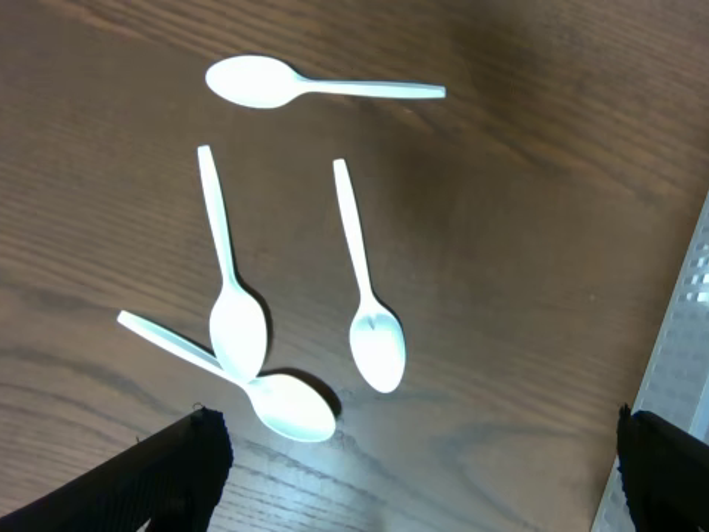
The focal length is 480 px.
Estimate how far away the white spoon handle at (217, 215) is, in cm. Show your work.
Physical size: about 10.1 cm
Edges: (203, 145), (230, 281)
Size in the image = sqrt((230 - 203)^2 + (281 - 145)^2) = 139 px
Depth = focal length * physical size / size in the image = 480 * 10.1 / 139 = 34.9 cm
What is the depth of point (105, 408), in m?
0.32
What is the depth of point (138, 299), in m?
0.33
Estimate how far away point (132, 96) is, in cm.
34.2
